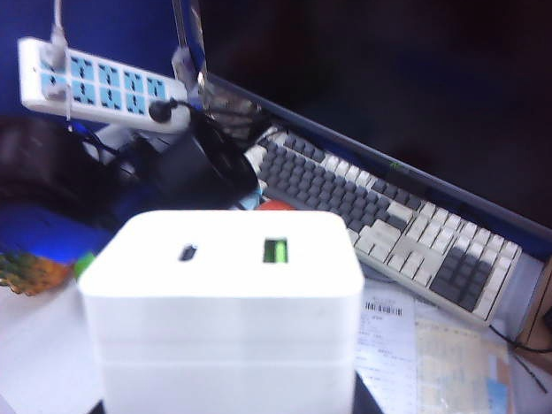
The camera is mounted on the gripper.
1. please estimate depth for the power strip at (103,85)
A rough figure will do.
In camera coordinates, the power strip at (103,85) has a depth of 65 centimetres.
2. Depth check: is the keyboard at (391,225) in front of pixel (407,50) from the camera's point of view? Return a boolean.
False
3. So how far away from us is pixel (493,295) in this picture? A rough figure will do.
Pixel (493,295) appears at a camera distance of 53 centimetres.
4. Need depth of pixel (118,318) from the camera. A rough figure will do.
The range from the camera to pixel (118,318) is 7 centimetres.
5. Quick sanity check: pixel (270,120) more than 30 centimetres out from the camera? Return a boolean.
True
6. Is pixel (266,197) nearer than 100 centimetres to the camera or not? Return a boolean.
True
